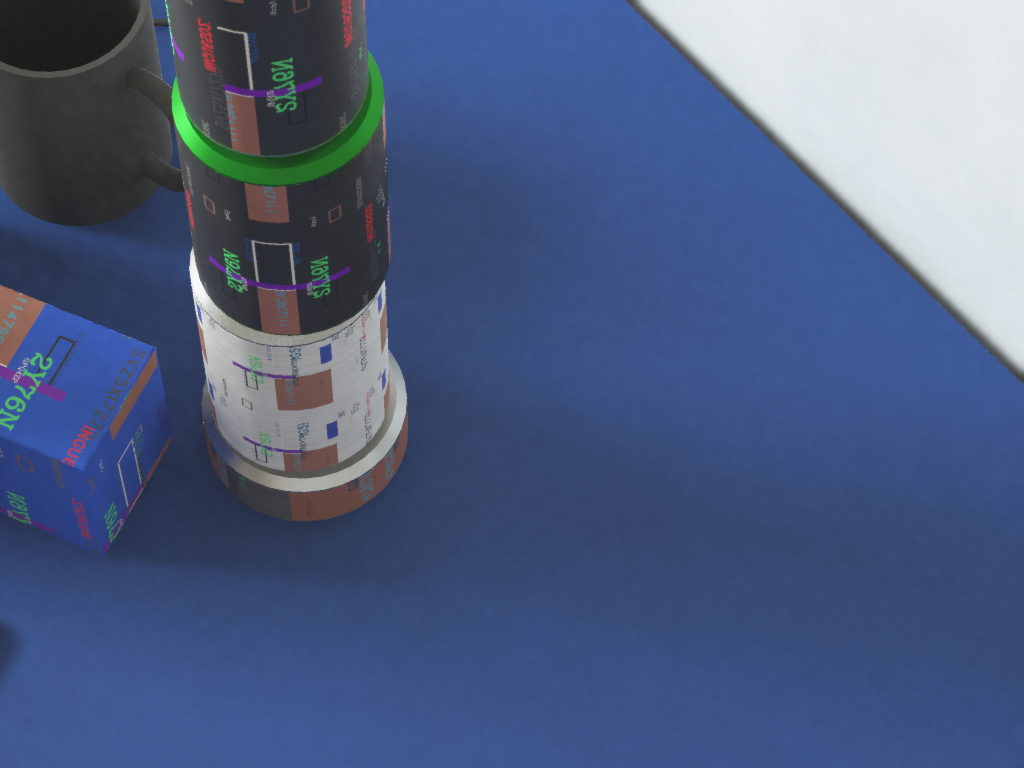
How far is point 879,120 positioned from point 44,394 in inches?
14.58

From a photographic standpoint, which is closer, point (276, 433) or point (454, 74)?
point (276, 433)

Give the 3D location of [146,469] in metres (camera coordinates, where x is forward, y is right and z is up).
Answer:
(1.217, -0.152, -0.036)

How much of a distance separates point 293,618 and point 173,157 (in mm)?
235

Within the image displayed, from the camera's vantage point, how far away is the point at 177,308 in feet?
4.159

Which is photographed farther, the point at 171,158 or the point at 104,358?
the point at 171,158

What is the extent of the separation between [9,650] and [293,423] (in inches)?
6.11

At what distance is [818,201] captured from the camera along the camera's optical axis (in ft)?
4.262

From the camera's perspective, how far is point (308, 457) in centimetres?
117.4

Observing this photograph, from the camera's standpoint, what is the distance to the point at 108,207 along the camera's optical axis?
128.0 cm

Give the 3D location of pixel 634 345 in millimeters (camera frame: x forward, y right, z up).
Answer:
(1261, 53, 17)

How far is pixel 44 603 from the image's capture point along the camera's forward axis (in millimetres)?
1197

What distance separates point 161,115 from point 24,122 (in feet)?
0.232

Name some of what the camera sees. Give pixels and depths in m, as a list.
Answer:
- mug (85, 114): 1.217 m

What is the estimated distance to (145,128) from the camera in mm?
1255

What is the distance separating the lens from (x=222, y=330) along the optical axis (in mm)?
1102

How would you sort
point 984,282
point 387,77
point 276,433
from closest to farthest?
point 276,433
point 984,282
point 387,77

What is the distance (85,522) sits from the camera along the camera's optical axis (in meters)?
1.185
